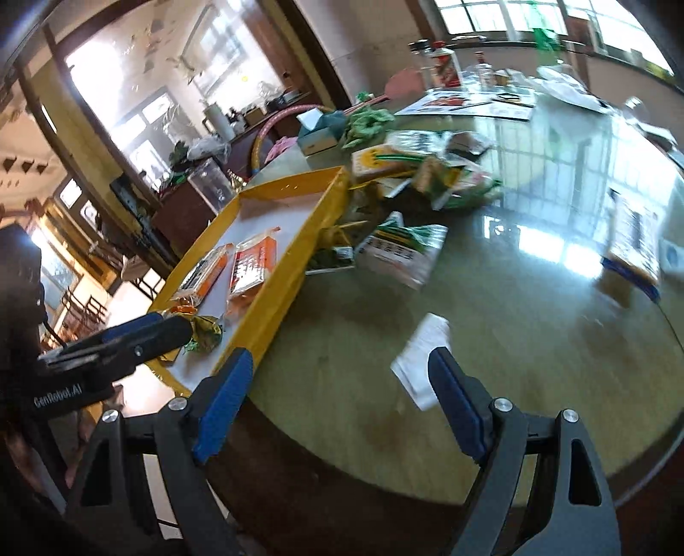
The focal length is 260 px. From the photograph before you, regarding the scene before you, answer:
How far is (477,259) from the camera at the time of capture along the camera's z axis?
0.231m

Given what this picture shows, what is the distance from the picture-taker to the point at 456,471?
13.1 centimetres

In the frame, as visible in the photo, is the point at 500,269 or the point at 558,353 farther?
the point at 500,269

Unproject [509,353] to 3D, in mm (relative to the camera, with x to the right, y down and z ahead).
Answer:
(131, 54, 166)

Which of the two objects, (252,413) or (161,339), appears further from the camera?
(252,413)

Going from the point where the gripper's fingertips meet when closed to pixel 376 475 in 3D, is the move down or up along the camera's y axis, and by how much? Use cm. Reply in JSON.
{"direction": "down", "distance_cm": 10.3}

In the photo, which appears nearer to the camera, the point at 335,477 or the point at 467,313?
the point at 335,477

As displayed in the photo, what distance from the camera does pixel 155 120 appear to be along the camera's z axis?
3.055 meters

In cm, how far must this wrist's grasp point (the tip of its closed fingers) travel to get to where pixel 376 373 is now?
9.1

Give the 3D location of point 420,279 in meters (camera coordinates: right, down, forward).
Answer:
(0.064, -0.002, 0.201)

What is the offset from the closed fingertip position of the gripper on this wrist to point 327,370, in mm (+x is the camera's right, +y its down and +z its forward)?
(-12, 42, 98)

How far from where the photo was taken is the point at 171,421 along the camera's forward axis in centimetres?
6.1

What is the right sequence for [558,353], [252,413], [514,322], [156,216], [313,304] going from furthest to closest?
[156,216] → [313,304] → [252,413] → [514,322] → [558,353]

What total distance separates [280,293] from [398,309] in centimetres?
10.8

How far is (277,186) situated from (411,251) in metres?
0.269

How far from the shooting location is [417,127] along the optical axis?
43.3 centimetres

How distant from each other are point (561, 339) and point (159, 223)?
151.8 centimetres

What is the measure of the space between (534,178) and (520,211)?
0.202 ft

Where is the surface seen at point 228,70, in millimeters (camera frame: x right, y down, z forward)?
(-1383, -2649, 2282)

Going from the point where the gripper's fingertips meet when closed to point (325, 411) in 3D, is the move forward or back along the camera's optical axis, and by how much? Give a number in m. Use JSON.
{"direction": "forward", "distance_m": 0.073}

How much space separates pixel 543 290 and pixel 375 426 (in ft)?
0.594

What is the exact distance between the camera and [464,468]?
13.1 centimetres

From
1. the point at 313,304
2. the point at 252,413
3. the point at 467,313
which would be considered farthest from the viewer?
the point at 313,304

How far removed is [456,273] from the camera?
9.20 inches

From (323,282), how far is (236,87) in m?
1.634

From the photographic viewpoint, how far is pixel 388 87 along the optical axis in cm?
64.2

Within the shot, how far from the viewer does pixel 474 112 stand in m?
0.393
